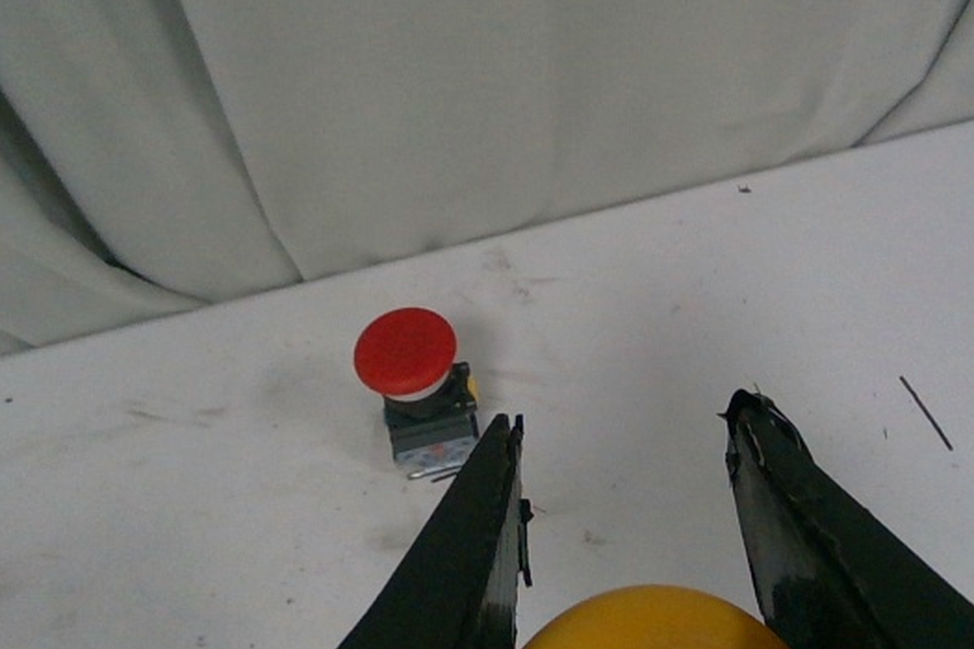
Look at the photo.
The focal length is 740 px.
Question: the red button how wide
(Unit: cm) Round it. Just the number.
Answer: 4

